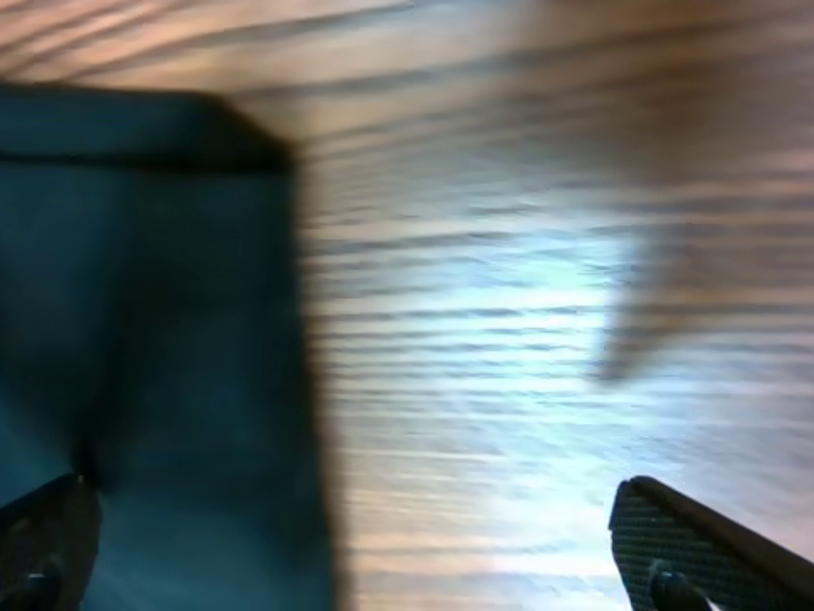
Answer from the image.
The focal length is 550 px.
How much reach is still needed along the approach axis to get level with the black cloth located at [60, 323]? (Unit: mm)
44 millimeters
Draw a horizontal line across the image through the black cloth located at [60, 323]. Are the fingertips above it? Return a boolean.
false
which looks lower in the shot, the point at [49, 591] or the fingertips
the point at [49, 591]
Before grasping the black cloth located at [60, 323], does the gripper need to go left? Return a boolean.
true
